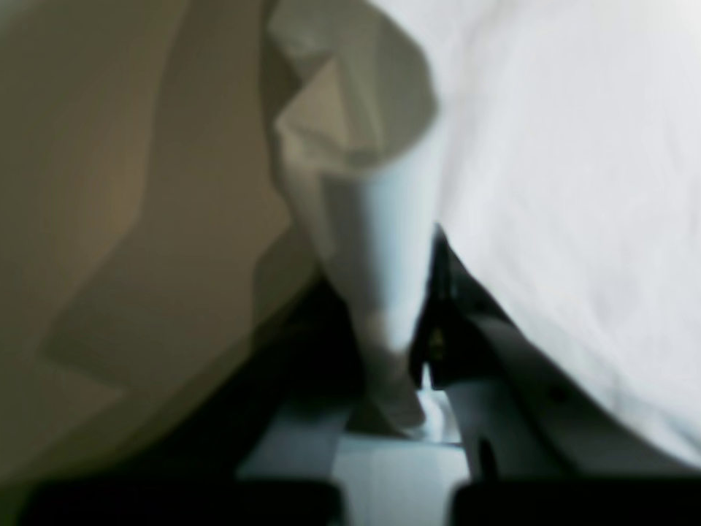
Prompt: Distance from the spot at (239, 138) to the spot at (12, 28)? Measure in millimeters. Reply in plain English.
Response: The estimated distance from the spot at (239, 138) to the spot at (12, 28) is 46 millimetres.

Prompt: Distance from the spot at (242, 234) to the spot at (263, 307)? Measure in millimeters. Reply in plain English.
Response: The estimated distance from the spot at (242, 234) to the spot at (263, 307) is 18 millimetres.

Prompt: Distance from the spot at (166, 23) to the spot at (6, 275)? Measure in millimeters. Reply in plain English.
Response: The estimated distance from the spot at (166, 23) to the spot at (6, 275) is 66 millimetres.

